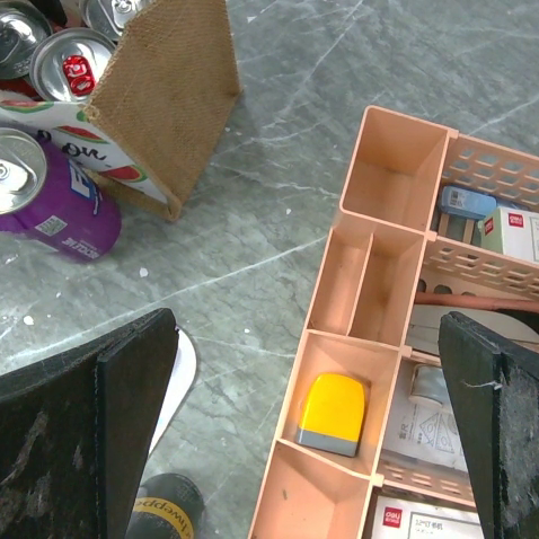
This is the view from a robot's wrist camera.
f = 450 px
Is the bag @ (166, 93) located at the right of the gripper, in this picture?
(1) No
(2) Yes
1

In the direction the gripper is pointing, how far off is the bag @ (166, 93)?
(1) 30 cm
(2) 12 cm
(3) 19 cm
3

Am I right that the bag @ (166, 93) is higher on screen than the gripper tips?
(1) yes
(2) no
1

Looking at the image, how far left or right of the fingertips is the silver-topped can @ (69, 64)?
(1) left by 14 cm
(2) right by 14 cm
1

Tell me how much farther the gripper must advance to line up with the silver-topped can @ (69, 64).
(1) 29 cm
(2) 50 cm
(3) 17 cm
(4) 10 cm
3

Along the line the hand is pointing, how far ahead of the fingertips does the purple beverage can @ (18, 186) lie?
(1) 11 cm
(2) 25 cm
1

